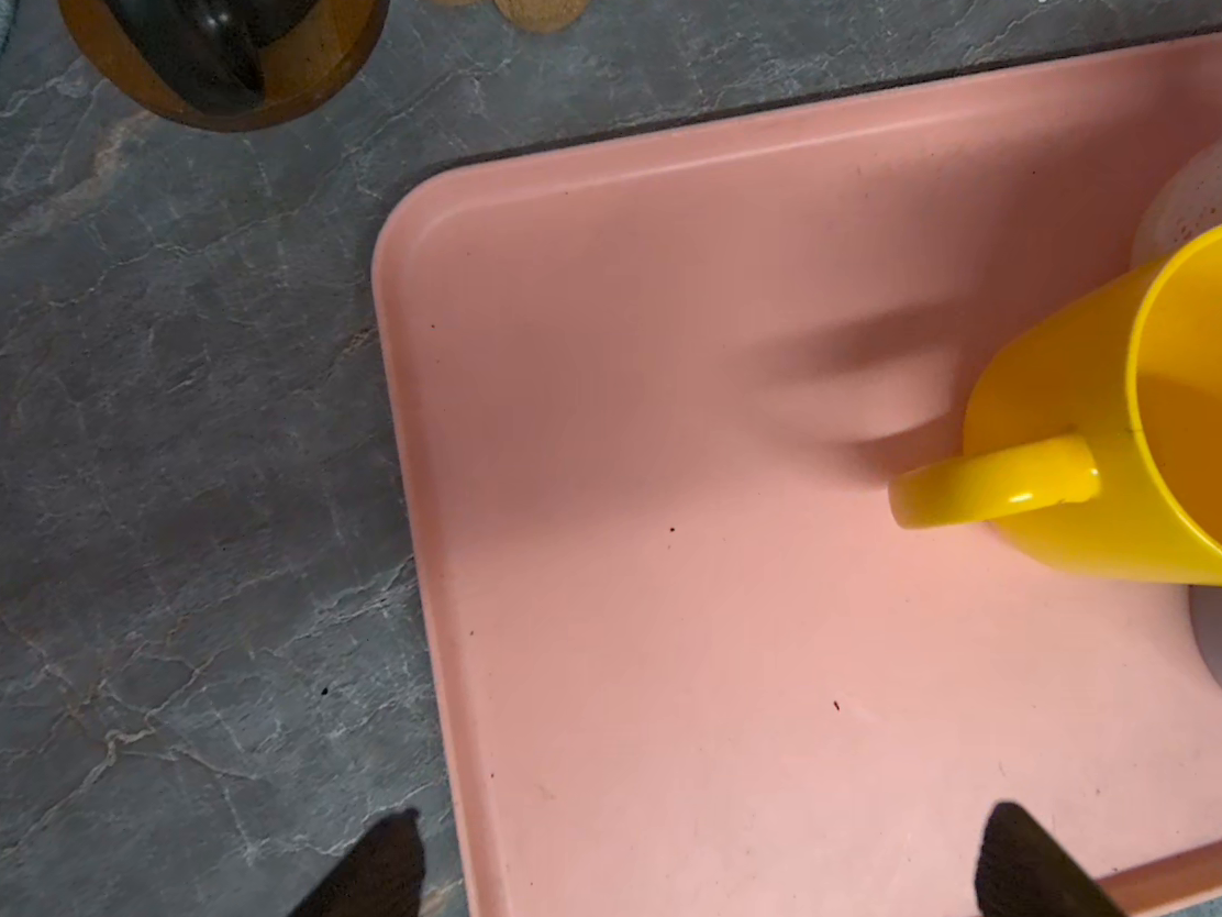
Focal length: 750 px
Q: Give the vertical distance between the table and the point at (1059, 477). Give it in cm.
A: Its height is 8.7 cm.
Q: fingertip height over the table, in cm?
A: The tips are 15.6 cm up.
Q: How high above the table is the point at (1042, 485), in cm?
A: Its height is 8.7 cm.
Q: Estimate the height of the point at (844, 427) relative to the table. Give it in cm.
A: It's 0.0 cm up.
